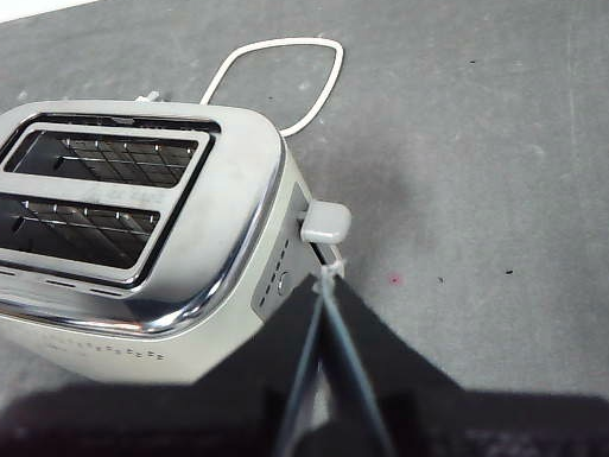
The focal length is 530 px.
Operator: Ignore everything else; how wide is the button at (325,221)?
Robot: About 0.028 m
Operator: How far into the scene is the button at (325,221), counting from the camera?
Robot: About 0.324 m
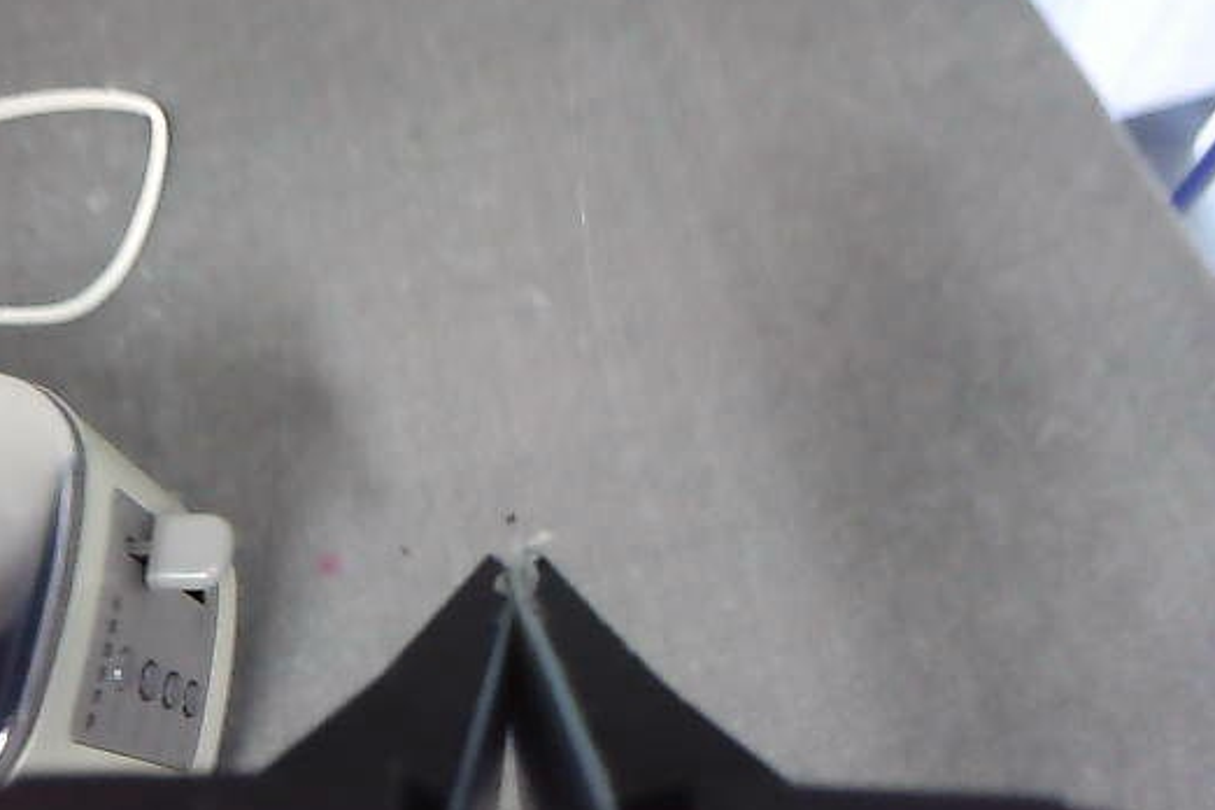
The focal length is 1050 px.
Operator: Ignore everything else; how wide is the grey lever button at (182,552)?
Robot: About 0.028 m
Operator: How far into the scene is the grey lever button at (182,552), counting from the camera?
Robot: About 0.367 m
